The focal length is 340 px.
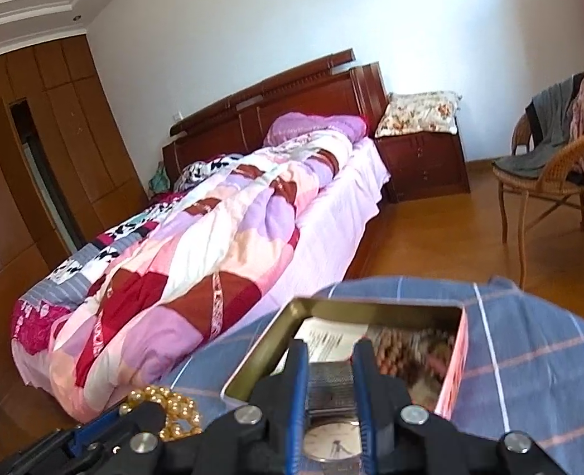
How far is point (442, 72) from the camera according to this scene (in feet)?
6.446

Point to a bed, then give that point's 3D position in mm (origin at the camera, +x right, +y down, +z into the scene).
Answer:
(223,240), at (-195, 8, 968)

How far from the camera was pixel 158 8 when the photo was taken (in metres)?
2.495

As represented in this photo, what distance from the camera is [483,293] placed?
0.327 metres

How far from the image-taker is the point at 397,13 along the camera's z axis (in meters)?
1.887

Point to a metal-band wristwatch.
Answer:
(332, 441)

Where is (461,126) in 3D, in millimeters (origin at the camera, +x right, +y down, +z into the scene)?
(1155, -793, 2085)

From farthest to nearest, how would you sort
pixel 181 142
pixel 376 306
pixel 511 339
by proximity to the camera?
pixel 181 142, pixel 376 306, pixel 511 339

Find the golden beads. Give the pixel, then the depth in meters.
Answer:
[168, 408], 0.174 meters

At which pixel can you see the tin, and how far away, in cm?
[452, 374], 22.3 cm

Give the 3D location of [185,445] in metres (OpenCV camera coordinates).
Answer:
(-0.028, 0.050, 0.070)

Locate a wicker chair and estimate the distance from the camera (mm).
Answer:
[553, 179], 815 mm

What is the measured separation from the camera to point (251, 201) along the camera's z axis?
41.99 inches

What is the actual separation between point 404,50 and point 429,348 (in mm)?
2283

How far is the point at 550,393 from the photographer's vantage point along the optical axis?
19.3cm

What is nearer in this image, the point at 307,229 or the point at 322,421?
the point at 322,421

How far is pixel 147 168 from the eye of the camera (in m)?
3.443

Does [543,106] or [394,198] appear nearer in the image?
[543,106]

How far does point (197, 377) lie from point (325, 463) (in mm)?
328

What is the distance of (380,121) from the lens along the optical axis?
2046 millimetres

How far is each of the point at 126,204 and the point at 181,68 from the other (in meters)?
1.525

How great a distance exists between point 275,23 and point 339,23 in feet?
1.640
